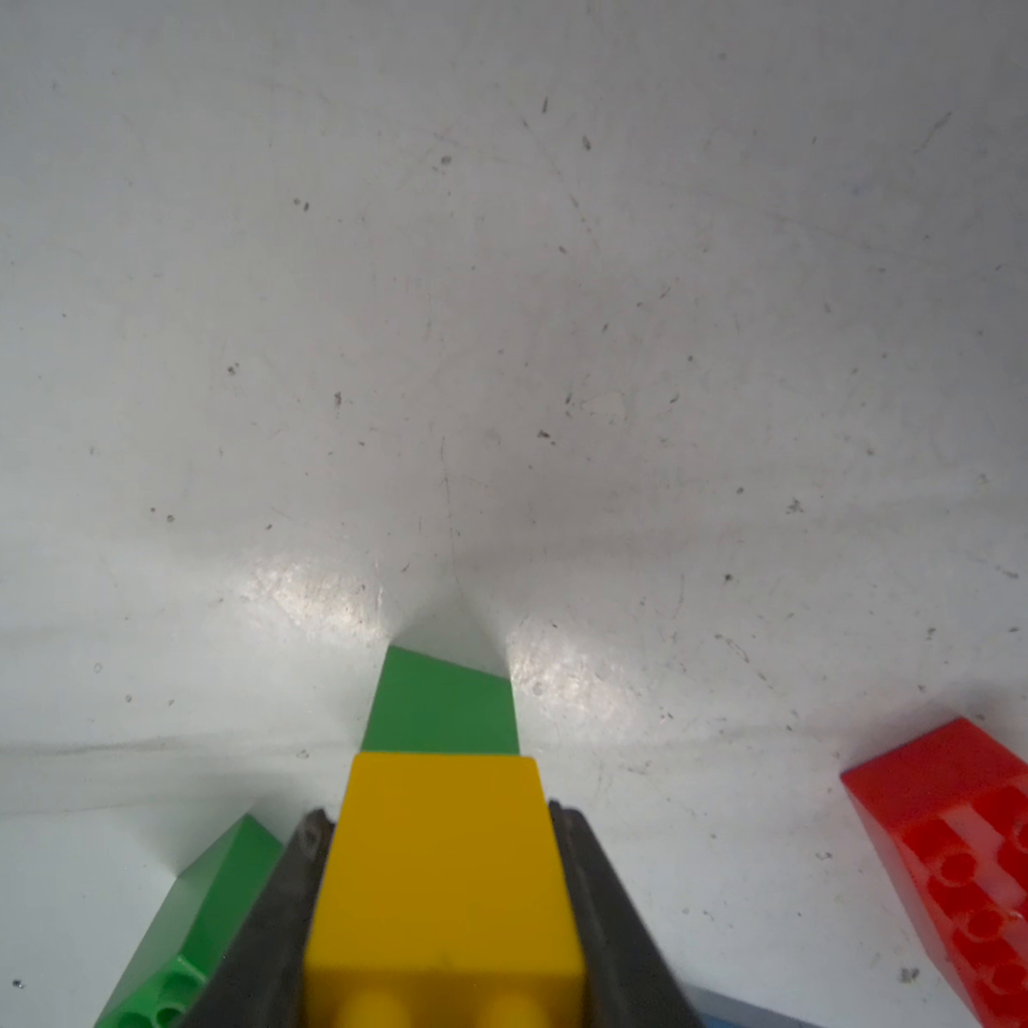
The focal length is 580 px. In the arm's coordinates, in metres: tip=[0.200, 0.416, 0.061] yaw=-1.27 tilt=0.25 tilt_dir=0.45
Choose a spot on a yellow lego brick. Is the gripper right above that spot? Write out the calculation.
Yellow lego brick: at (441, 940)
Spot straight below the gripper: (454, 747)
Offset right in the picture ≈ 0.000 m
Offset up in the picture ≈ 0.013 m, ignoring height (the point only appears below the landing spot because of the viewpoint)
Picture right, in the arm's axes = (cos(yaw), sin(yaw)) = (cos(-1.27), sin(-1.27)) = (0.296, -0.955)
Picture up, in the arm's axes = (-sin(yaw), cos(yaw)) = (0.955, 0.296)
Move = offset right × picture right + offset up × picture up = 0.000 × (0.296, -0.955) + 0.013 × (0.955, 0.296) = (0.012, 0.004) m
Goal = tip + move = (0.200, 0.416) + (0.012, 0.004) = (0.212, 0.420) m
Length of the move = √(0.012² + 0.004²) = 0.013 m
Lined up (within 0.02 m)? 0.013 < 0.02, so yes
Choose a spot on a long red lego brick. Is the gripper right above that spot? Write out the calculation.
Long red lego brick: at (955, 804)
Spot straight below the gripper: (454, 747)
Offset right in the picture ≈ 0.107 m
Offset up in the picture ≈ -0.012 m
Picture right, in the arm's axes = (cos(yaw), sin(yaw)) = (cos(-1.27), sin(-1.27)) = (0.296, -0.955)
Picture up, in the arm's axes = (-sin(yaw), cos(yaw)) = (0.955, 0.296)
Move = offset right × picture right + offset up × picture up = 0.107 × (0.296, -0.955) + (-0.012) × (0.955, 0.296) = (0.020, -0.106) m
Goal = tip + move = (0.200, 0.416) + (0.020, -0.106) = (0.220, 0.310) m
Length of the move = √(0.020² + (-0.106)²) = 0.108 m
Lined up (within 0.02 m)? 0.108 ≥ 0.02, so no
